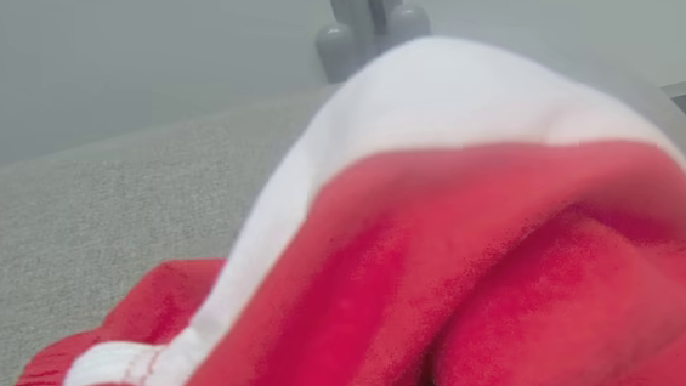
(1) Depth of the point at (x=21, y=142) from the viewer?
Solution: Its depth is about 25.3 inches.
(2) what depth is the point at (x=88, y=281) at
Solution: 10.8 inches.
(3) What is the distance between the point at (x=21, y=142) and the point at (x=18, y=255), measured point to point?
Solution: It comes to 15.3 inches.
(4) How far does the camera sit from the point at (x=351, y=1)?
Solution: About 22.5 inches from the camera.
(5) depth from camera for the point at (x=102, y=50)
Solution: The point at (x=102, y=50) sits about 23.1 inches away.
(6) Please give distance of the point at (x=351, y=1) from the point at (x=458, y=20).
Solution: I get 4.0 inches.
(7) Is the distance from the camera to the point at (x=458, y=20) greater than the distance to the point at (x=18, y=255)?
Solution: yes
